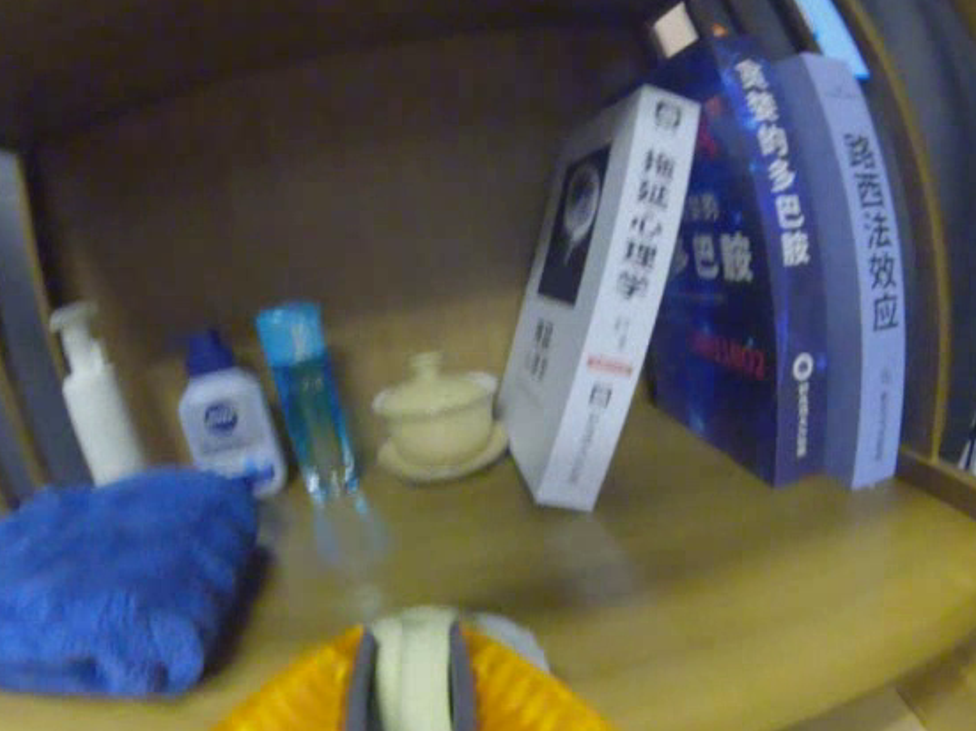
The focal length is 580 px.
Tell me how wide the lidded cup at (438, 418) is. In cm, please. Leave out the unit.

7.4

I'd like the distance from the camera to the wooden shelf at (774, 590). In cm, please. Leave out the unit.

19.5

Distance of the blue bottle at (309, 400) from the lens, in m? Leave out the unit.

0.368

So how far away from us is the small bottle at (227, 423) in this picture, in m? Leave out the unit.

0.388

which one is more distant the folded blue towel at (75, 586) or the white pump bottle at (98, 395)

white pump bottle

